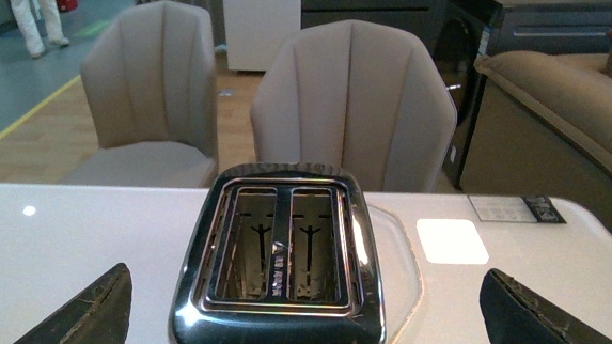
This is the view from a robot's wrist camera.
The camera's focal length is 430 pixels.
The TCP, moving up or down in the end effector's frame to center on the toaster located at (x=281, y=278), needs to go 15.1 centimeters down.
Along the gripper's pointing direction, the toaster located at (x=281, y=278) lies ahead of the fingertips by 16.7 centimeters.
